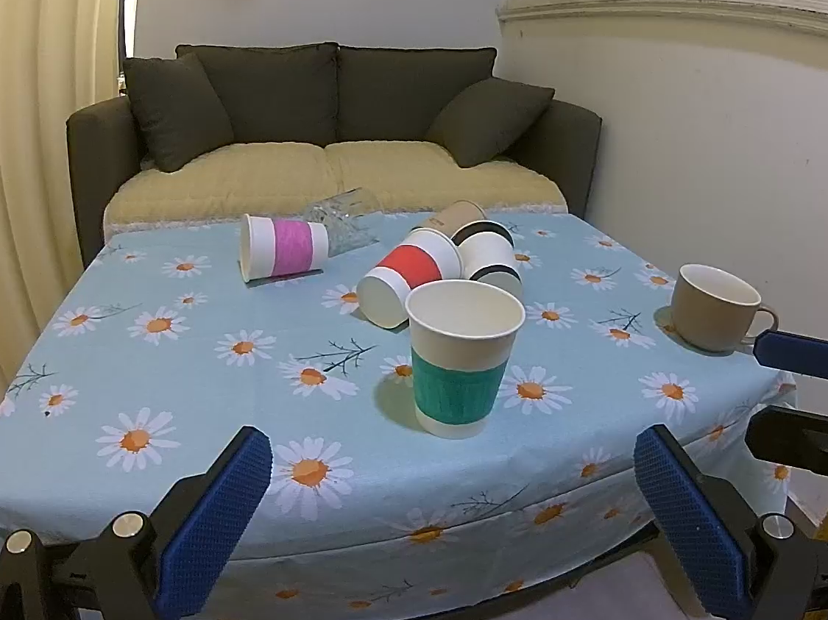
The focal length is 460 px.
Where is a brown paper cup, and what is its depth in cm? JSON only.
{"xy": [453, 218], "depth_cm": 54.1}
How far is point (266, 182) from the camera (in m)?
0.938
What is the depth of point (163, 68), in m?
0.846
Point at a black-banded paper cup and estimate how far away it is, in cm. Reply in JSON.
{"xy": [491, 257], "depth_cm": 44.6}
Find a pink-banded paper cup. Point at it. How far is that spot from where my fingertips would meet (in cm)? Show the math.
Where the fingertips would meet: pixel (456, 424), depth ≈ 13.1 cm
Pink-banded paper cup: pixel (280, 247), depth ≈ 44.9 cm
Forward = object depth - fingertip depth = 44.9 - 13.1 = 31.8 cm
Right of the fingertips ≈ -18.5 cm
Down from the fingertips ≈ -9.6 cm
Total distance = √(forward² + right² + down²) = √(31.8² + (-18.5)² + (-9.6)²) = 38.0 cm
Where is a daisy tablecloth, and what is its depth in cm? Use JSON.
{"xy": [196, 343], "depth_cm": 35.8}
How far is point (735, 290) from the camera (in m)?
0.439
